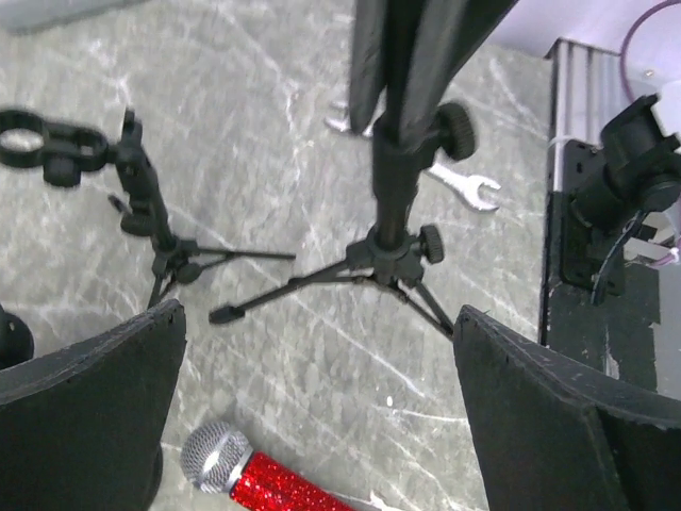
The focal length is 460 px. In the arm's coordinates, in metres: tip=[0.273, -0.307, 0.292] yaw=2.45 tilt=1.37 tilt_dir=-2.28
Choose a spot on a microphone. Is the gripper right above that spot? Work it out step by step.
Microphone: pixel (234, 471)
Going straight down, the gripper lands at: (297, 428)
Error right in the picture ~ -0.045 m
Error up in the picture ~ -0.036 m
Picture right, in the arm's axes = (cos(yaw), sin(yaw)) = (cos(2.45), sin(2.45)) = (-0.770, 0.638)
Picture up, in the arm's axes = (-sin(yaw), cos(yaw)) = (-0.638, -0.770)
Move = error right * picture right + error up * picture up = -0.045 * (-0.770, 0.638) + (-0.036) * (-0.638, -0.770) = (0.058, -0.001) m
New position = tip + move = (0.273, -0.307) + (0.058, -0.001) = (0.331, -0.308) m
Distance to move = sqrt(0.058**2 + (-0.001)**2) = 0.058 m
Lined up (within 0.02 m)? 0.058 >= 0.02, so no
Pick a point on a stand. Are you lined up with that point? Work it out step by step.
Stand: pixel (75, 153)
Going straight down, the gripper lands at: (297, 428)
Error right in the picture ~ -0.131 m
Error up in the picture ~ 0.107 m
Picture right, in the arm's axes = (cos(yaw), sin(yaw)) = (cos(2.45), sin(2.45)) = (-0.770, 0.638)
Picture up, in the arm's axes = (-sin(yaw), cos(yaw)) = (-0.638, -0.770)
Move = error right * picture right + error up * picture up = -0.131 * (-0.770, 0.638) + 0.107 * (-0.638, -0.770) = (0.033, -0.166) m
New position = tip + move = (0.273, -0.307) + (0.033, -0.166) = (0.306, -0.473) m
Distance to move = sqrt(0.033**2 + (-0.166)**2) = 0.169 m
Lined up (within 0.02 m)? 0.169 >= 0.02, so no
